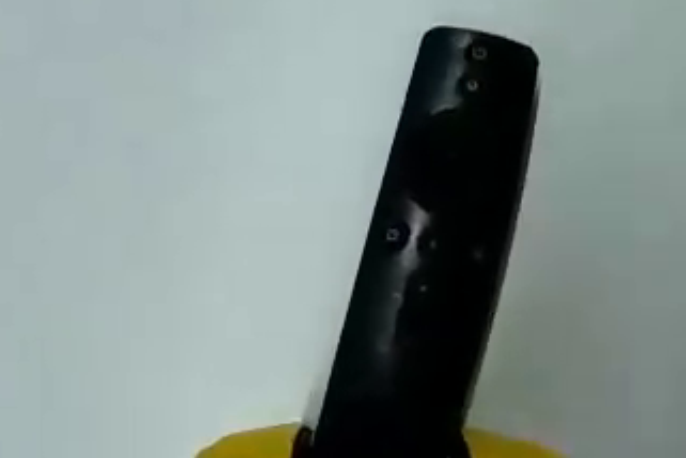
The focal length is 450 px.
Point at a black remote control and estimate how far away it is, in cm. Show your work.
Pixel: (430, 275)
Edges: (361, 263), (497, 300)
Size in the image = sqrt((497 - 361)^2 + (300 - 263)^2) = 141 px
Physical size: about 3.6 cm
Distance from the camera = focal length * physical size / size in the image = 450 * 3.6 / 141 = 11.5 cm
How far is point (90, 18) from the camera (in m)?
0.160
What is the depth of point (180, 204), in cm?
14.2
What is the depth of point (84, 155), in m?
0.148
